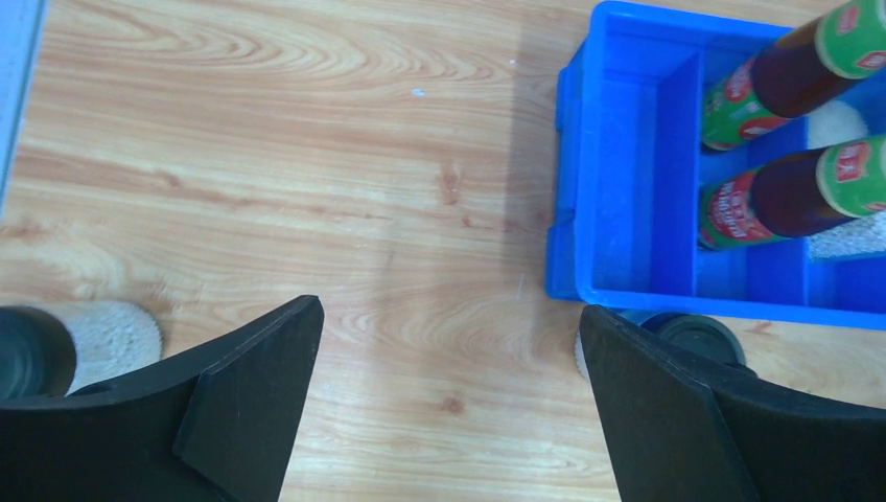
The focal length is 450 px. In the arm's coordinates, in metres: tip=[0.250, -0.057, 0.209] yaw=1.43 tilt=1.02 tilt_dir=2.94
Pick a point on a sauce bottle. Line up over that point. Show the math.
Sauce bottle: pixel (829, 54)
Spot straight below the gripper: (425, 316)
Offset right in the picture ≈ 0.213 m
Offset up in the picture ≈ 0.145 m
Picture right, in the arm's axes = (cos(yaw), sin(yaw)) = (cos(1.43), sin(1.43)) = (0.140, 0.990)
Picture up, in the arm's axes = (-sin(yaw), cos(yaw)) = (-0.990, 0.140)
Move = offset right * picture right + offset up * picture up = 0.213 * (0.140, 0.990) + 0.145 * (-0.990, 0.140) = (-0.114, 0.231) m
Target = tip + move = (0.250, -0.057) + (-0.114, 0.231) = (0.136, 0.174) m
Length of the move = sqrt((-0.114)^2 + 0.231^2) = 0.258 m
Lined up already (within 0.02 m)? 0.258 >= 0.02, so no
